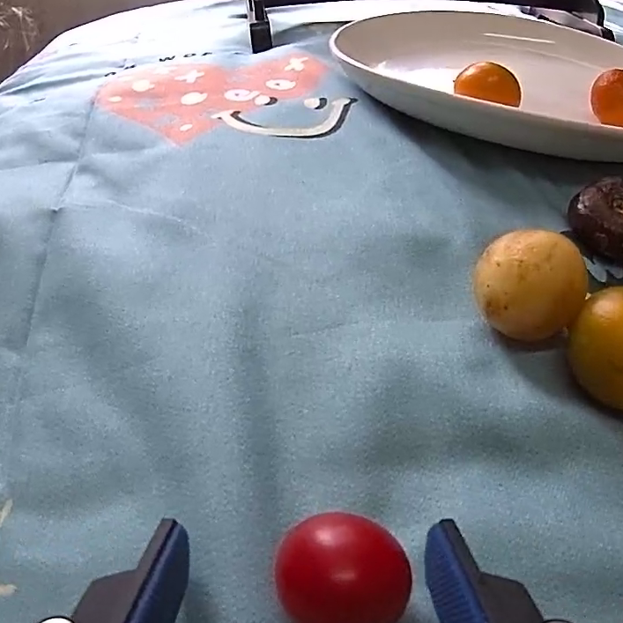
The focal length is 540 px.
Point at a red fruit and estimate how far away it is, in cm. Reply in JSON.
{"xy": [341, 573], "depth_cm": 10.6}
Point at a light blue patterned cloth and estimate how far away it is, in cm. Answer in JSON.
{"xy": [126, 307], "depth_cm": 18.7}
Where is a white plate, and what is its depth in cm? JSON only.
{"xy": [410, 56], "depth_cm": 33.8}
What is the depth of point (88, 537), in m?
0.137
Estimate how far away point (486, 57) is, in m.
0.347
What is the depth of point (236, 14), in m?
0.475
